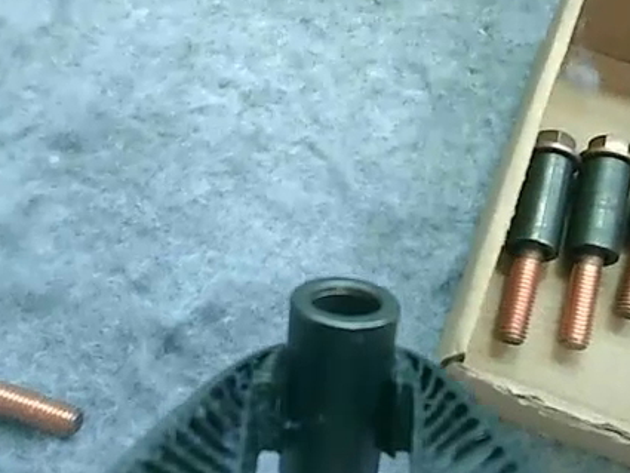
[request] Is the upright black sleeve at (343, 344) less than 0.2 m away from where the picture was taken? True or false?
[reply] True
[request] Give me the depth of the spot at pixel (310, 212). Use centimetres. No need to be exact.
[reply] Somewhere near 23 cm.
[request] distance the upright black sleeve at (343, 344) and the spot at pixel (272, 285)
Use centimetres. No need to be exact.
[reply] Somewhere around 11 cm.
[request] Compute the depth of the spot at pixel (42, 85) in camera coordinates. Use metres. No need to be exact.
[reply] It's roughly 0.25 m from the lens.
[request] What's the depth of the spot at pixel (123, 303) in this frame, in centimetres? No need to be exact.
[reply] It's 22 cm away.
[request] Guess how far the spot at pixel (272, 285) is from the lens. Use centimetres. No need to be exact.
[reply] The depth is 22 cm.
